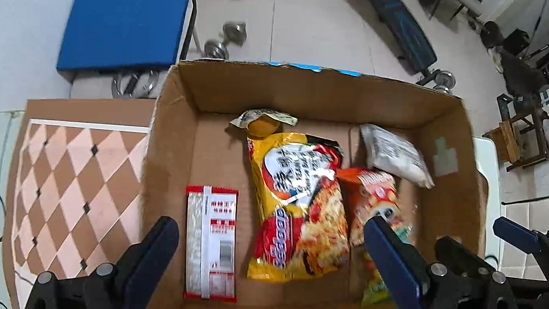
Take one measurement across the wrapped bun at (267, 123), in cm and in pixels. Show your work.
Real size ≈ 7.3 cm
Edge pixels: (229, 123), (296, 123)
Size in the image = 296 - 229 = 67 px
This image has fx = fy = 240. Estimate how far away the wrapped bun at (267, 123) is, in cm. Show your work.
Depth = focal length × real size / size in the image = 240 × 7.3 / 67 = 26.1 cm
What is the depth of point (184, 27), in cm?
63.1
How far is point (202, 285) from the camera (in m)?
0.227
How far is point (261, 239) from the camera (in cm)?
22.8
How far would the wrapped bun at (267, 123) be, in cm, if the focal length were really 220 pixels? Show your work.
Depth = focal length × real size / size in the image = 220 × 7.3 / 67 = 24.0 cm
